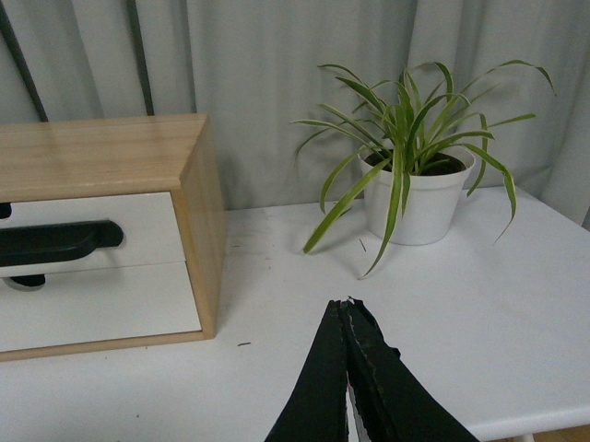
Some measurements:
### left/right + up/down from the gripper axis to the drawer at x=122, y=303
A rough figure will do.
Left: 0.20 m; down: 0.20 m

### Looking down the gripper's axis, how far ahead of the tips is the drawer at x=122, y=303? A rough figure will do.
0.22 m

